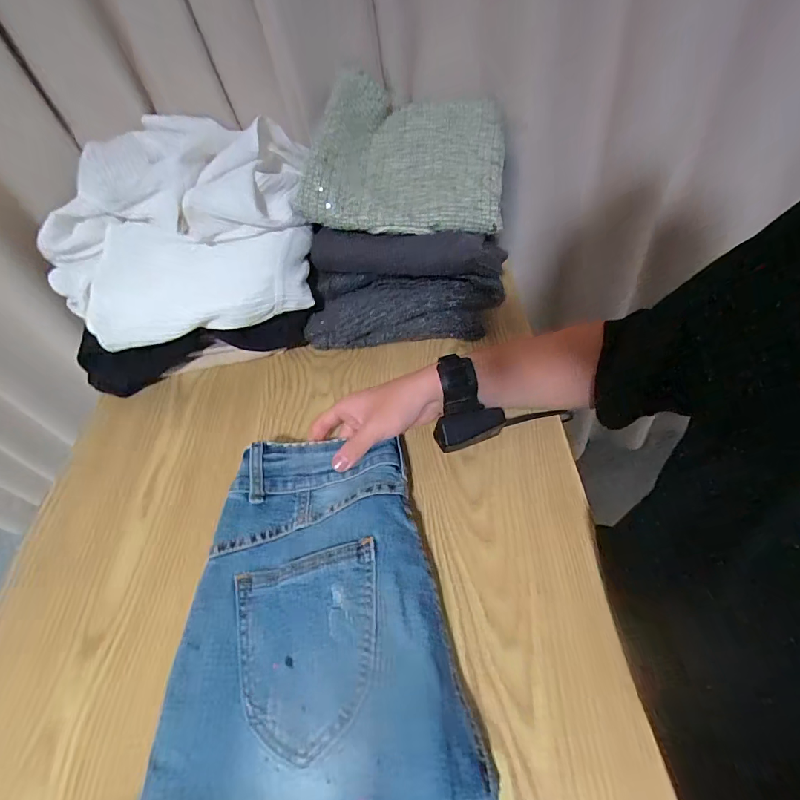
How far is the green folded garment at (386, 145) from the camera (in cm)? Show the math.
Endpoints: (305, 162), (505, 160)
Real span ≈ 25.3 cm
Apparent span = sqrt((505 - 305)^2 + (162 - 160)^2) = 200 px
Focal length ≈ 430 px
Distance = focal length * real span / apparent span = 430 * 25.3 / 200 = 54.4 cm
